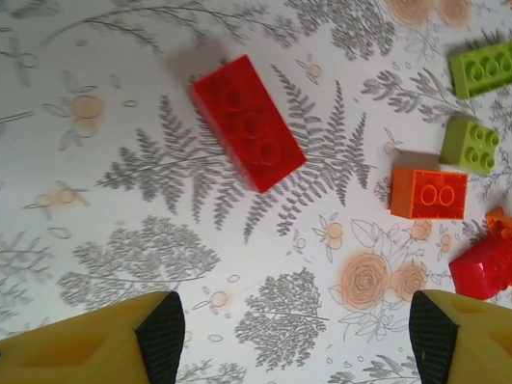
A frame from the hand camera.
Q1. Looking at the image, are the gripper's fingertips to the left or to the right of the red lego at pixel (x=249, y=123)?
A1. Right

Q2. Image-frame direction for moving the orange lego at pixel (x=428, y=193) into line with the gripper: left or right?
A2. Left

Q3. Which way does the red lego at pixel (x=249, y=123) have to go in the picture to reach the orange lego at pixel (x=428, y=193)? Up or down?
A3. Down

